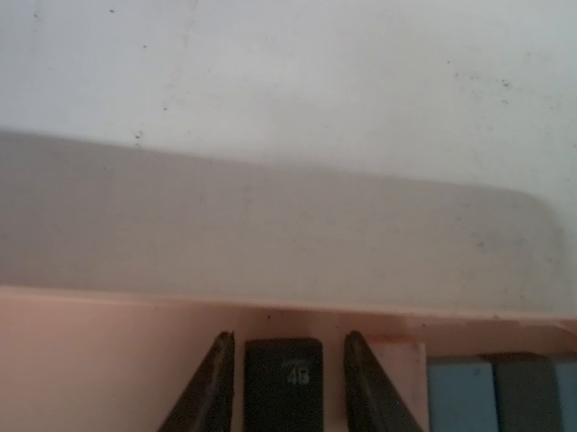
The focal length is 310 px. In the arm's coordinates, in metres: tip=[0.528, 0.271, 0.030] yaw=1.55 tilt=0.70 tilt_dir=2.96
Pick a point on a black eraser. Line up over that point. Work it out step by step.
Black eraser: at (283, 391)
Spot straight below the gripper: (291, 349)
Offset right in the picture ≈ -0.003 m
Offset up in the picture ≈ -0.009 m
Picture right, in the arm's axes = (cos(yaw), sin(yaw)) = (cos(1.55), sin(1.55)) = (0.021, 1.000)
Picture up, in the arm's axes = (-sin(yaw), cos(yaw)) = (-1.000, 0.021)
Move = offset right × picture right + offset up × picture up = -0.003 × (0.021, 1.000) + (-0.009) × (-1.000, 0.021) = (0.009, -0.003) m
Goal = tip + move = (0.528, 0.271) + (0.009, -0.003) = (0.537, 0.268) m
Length of the move = √(0.009² + (-0.003)²) = 0.009 m
Lined up before moving (within 0.02 m)? 0.009 < 0.02, so yes
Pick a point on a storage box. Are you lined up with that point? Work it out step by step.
Storage box: at (44, 376)
Spot straight below the gripper: (291, 349)
Offset right in the picture ≈ -0.073 m
Offset up in the picture ≈ -0.007 m
Picture right, in the arm's axes = (cos(yaw), sin(yaw)) = (cos(1.55), sin(1.55)) = (0.021, 1.000)
Picture up, in the arm's axes = (-sin(yaw), cos(yaw)) = (-1.000, 0.021)
Move = offset right × picture right + offset up × picture up = -0.073 × (0.021, 1.000) + (-0.007) × (-1.000, 0.021) = (0.005, -0.073) m
Goal = tip + move = (0.528, 0.271) + (0.005, -0.073) = (0.533, 0.198) m
Length of the move = √(0.005² + (-0.073)²) = 0.073 m
Lined up (within 0.02 m)? 0.073 ≥ 0.02, so no
